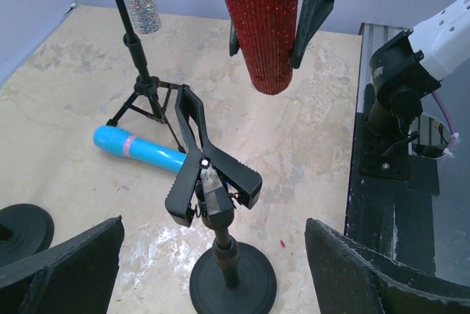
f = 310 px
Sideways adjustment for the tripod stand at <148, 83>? Probably 116 mm left.
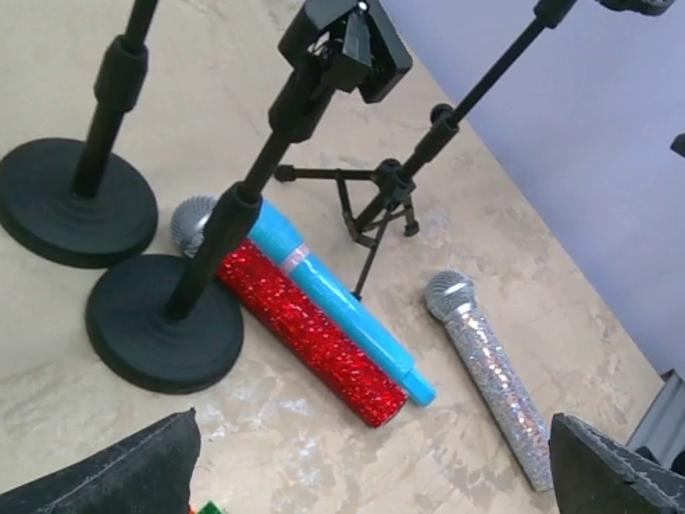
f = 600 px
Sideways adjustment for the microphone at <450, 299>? Probably 54 mm right.
